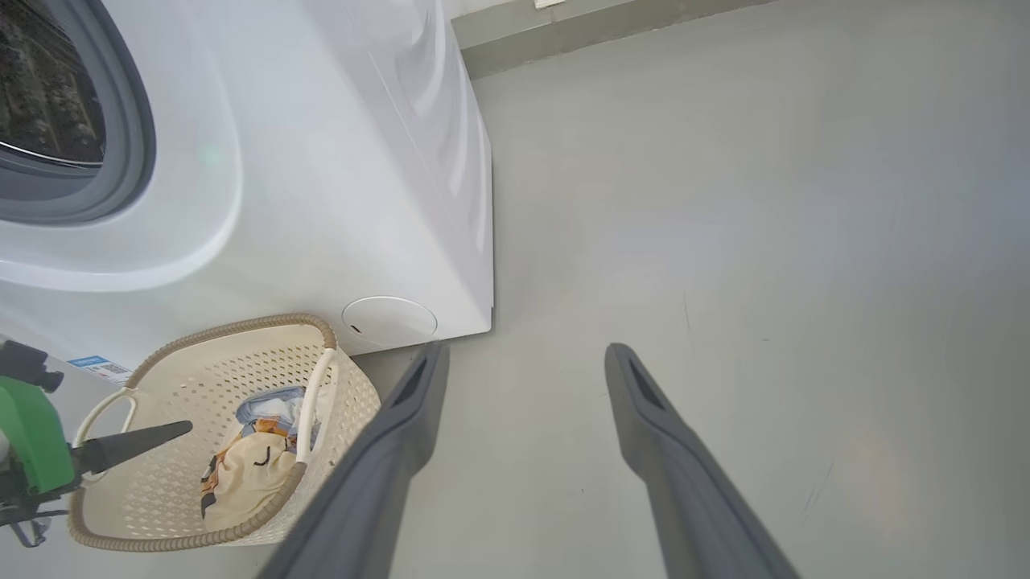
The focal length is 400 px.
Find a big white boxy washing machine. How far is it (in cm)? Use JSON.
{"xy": [322, 202], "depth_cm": 32.6}
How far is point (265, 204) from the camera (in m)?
0.32
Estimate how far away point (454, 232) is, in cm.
40.2
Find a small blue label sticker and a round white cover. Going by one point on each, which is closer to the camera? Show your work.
Small blue label sticker: at (97, 365), depth ≈ 51.7 cm
Round white cover: at (390, 319), depth ≈ 46.8 cm
Comparison: 46.8 < 51.7
Closer: round white cover
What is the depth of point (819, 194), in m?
0.50
